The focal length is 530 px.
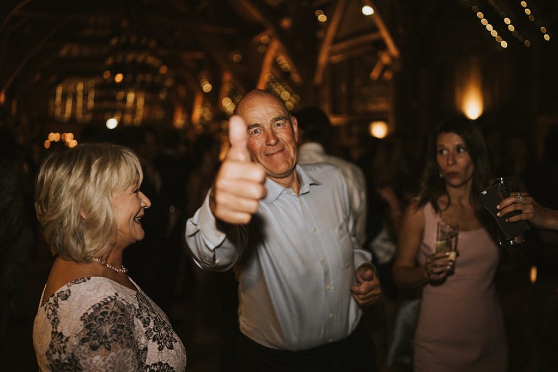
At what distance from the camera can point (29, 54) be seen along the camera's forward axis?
47.5 ft

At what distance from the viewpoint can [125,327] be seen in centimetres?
138

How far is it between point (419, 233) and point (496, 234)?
1.11 ft

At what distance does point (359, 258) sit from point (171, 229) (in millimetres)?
2803

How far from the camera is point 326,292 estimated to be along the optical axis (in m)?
1.99

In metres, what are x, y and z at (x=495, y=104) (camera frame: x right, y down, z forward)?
(3.86, -1.46, 9.38)

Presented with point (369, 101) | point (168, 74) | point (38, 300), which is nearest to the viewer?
point (38, 300)

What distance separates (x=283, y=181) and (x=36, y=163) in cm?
773

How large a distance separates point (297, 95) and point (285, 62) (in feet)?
6.80

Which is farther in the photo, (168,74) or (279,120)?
(168,74)

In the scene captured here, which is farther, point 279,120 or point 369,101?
point 369,101

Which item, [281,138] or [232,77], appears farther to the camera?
[232,77]

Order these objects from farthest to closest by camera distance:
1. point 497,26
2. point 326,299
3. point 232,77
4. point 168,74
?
1. point 168,74
2. point 232,77
3. point 497,26
4. point 326,299

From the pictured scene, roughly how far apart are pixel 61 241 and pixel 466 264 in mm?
1685

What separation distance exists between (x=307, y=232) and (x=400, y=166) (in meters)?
4.85

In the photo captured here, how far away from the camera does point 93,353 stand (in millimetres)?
1329

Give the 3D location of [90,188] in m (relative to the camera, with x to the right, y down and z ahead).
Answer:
(-0.53, 0.01, 1.48)

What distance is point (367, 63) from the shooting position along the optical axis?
12320mm

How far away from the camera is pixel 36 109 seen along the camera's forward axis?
25.4 m

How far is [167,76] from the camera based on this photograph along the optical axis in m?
24.5

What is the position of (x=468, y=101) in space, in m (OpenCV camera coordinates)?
(3.55, -1.58, 9.81)

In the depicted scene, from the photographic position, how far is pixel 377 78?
39.4 feet

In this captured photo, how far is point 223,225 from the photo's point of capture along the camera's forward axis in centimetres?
145
